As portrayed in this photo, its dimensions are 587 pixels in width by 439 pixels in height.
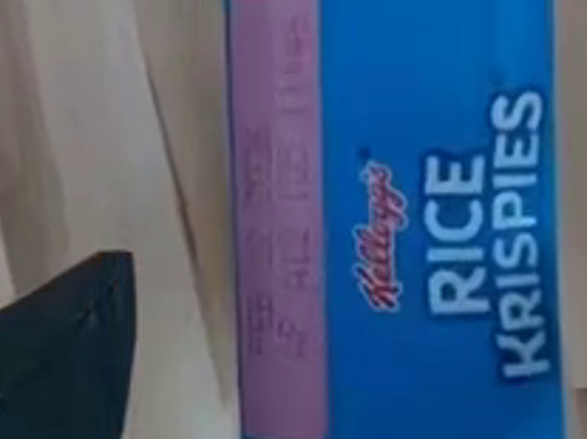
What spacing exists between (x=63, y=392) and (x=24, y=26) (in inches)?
6.47

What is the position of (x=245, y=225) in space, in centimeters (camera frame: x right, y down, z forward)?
(-0.6, 0.0, 11.2)

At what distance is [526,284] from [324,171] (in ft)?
0.09

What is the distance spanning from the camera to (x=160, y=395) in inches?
9.26

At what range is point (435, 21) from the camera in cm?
10.8

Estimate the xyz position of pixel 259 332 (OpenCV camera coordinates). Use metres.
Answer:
(-0.004, 0.013, 0.112)

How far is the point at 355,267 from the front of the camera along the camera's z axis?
4.27 inches

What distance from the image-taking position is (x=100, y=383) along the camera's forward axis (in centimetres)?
9.6

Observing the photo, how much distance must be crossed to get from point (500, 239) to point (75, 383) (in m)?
0.05

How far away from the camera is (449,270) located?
108 mm

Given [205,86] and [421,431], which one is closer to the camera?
[421,431]

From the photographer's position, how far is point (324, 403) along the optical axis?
4.34 inches

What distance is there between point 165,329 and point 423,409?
13.3 cm

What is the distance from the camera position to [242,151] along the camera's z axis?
0.364 feet

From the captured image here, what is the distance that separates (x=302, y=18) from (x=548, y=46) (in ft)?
0.10

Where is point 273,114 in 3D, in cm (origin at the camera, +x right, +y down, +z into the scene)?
(-0.2, -1.3, 10.8)

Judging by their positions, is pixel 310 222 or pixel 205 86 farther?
pixel 205 86

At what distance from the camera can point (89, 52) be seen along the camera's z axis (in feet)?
0.75

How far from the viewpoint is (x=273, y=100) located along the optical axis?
4.26 inches

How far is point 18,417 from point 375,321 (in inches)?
1.83
